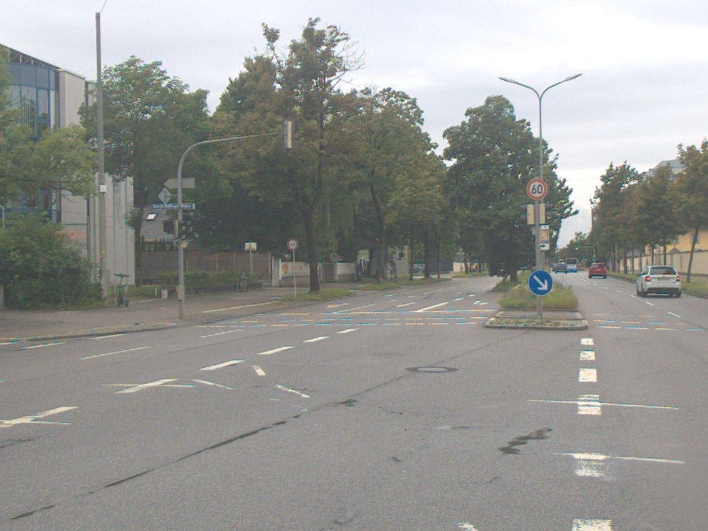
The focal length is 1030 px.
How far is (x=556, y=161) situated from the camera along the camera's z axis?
65.7 m

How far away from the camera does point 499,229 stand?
5885cm

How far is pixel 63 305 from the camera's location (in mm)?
39960

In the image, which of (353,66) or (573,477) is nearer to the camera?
(573,477)

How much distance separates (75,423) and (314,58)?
137ft

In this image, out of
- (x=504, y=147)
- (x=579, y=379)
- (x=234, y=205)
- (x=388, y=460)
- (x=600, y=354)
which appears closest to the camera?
(x=388, y=460)

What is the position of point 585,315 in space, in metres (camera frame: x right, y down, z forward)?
(6.78, 1.39, 30.07)

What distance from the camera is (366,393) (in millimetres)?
12358

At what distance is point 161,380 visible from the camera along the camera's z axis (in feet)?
48.2

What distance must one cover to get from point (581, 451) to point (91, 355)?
1388 cm

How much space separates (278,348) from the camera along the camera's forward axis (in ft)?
65.5

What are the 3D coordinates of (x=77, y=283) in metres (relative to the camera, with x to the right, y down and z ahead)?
(-10.85, 0.69, 40.37)

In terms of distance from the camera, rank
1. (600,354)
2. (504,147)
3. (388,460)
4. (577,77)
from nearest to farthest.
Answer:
1. (388,460)
2. (600,354)
3. (577,77)
4. (504,147)

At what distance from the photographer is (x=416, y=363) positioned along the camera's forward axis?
15696 millimetres

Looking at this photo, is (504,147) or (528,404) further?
(504,147)

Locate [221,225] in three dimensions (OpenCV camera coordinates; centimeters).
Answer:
(-905, -262, 6994)

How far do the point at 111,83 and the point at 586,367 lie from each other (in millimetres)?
39798

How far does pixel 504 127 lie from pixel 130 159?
2256 centimetres

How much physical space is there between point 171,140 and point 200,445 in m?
43.8

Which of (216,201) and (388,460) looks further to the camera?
(216,201)

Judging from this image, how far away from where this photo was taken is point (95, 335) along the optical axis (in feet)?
90.9

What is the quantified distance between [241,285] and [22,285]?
70.6ft

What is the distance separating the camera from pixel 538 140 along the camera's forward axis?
61.9 meters
